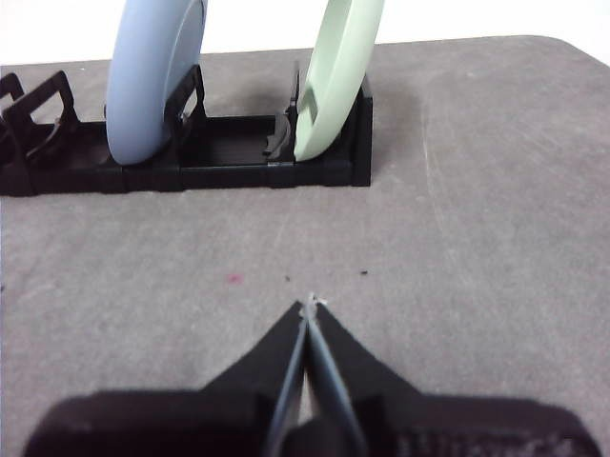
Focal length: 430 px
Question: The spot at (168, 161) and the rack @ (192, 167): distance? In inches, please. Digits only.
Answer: 0.8

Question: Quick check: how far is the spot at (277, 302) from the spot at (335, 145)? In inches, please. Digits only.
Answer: 6.2

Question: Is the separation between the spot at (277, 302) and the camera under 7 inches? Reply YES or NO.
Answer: NO

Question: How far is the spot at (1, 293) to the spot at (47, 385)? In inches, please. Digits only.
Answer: 3.7

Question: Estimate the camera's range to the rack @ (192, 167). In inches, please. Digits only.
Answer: 14.4

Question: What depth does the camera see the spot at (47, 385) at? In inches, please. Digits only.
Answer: 9.2

